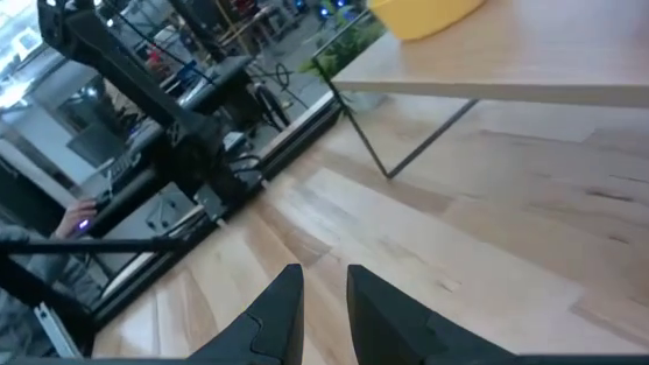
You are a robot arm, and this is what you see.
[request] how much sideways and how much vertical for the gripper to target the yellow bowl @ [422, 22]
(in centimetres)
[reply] Right: 10.6 cm, then up: 9.5 cm.
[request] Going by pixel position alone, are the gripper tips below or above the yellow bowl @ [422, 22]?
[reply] Below.
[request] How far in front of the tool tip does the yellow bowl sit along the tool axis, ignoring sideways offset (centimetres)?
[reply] 27.0 cm.
